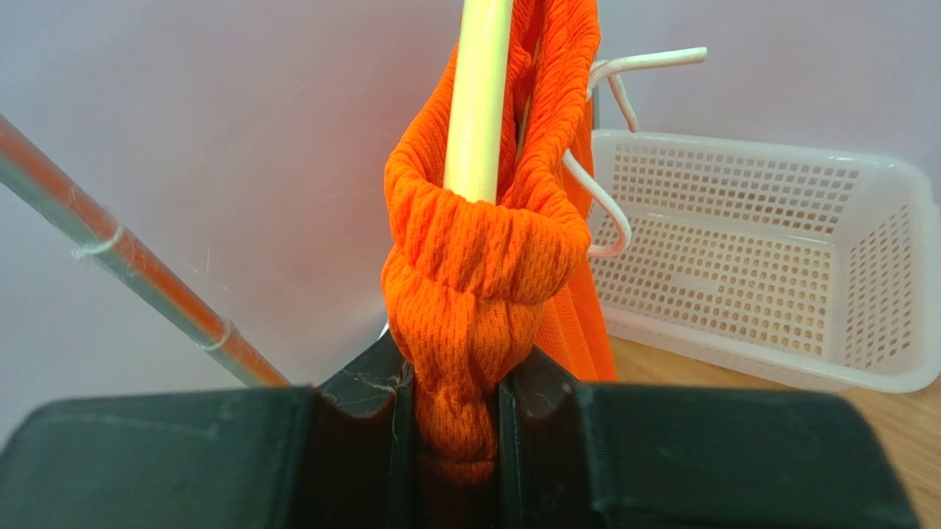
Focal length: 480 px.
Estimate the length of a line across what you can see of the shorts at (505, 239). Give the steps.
Real span ≈ 3.6 cm
Endpoints: (392, 245), (590, 235)
Span in pixels = √((590 − 392)² + (245 − 235)²) = 198 px
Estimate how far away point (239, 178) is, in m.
0.402
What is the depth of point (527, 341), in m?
0.082
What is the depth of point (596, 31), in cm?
11.6
